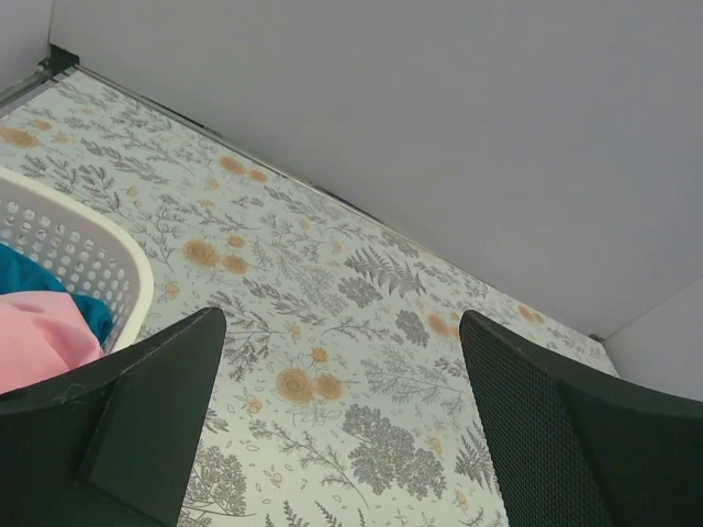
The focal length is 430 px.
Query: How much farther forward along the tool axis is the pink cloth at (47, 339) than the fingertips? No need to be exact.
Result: 53 mm.
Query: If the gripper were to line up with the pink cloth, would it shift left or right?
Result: Left.
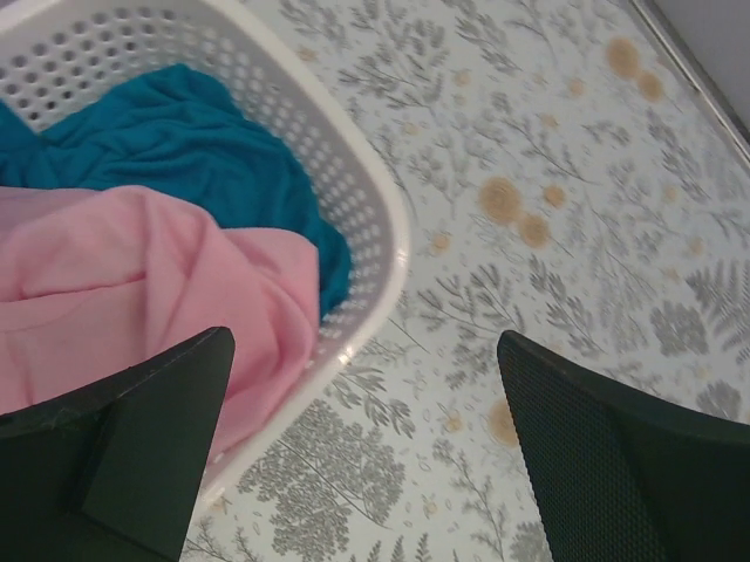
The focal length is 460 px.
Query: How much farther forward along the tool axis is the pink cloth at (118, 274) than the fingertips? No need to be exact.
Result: 73 mm.
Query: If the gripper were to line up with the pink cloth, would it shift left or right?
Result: Left.
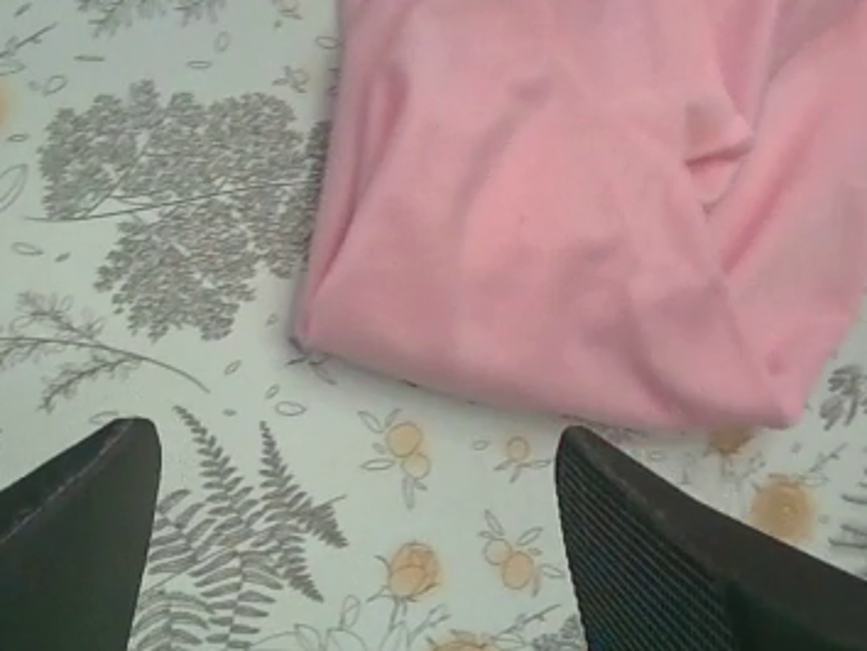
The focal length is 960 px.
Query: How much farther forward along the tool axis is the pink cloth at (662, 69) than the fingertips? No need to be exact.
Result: 213 mm.
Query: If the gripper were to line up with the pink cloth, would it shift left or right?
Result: Right.
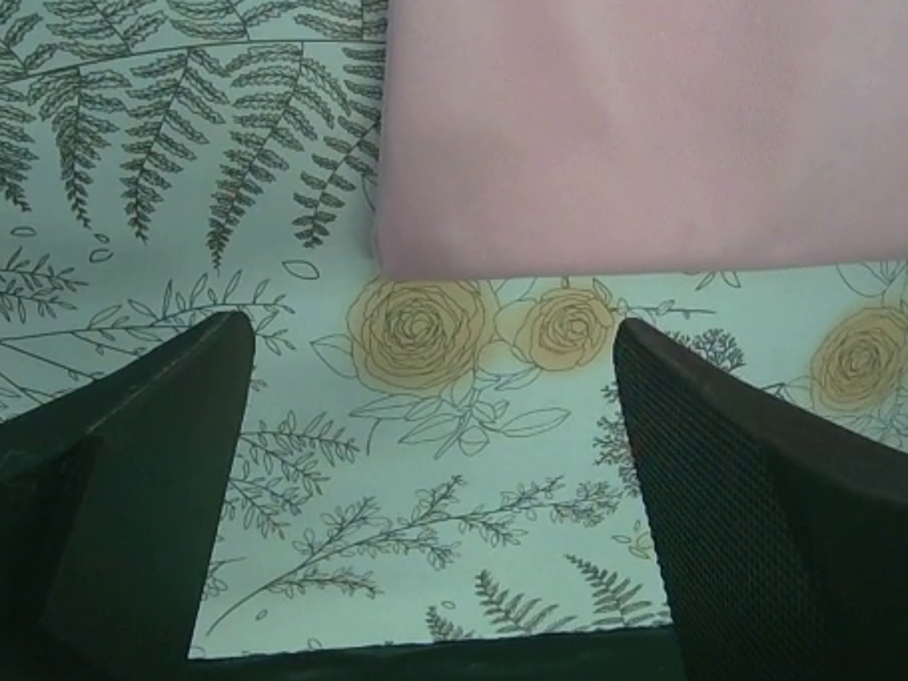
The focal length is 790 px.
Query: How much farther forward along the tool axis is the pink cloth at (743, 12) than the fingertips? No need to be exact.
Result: 81 mm.
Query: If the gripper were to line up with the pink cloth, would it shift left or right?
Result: Right.
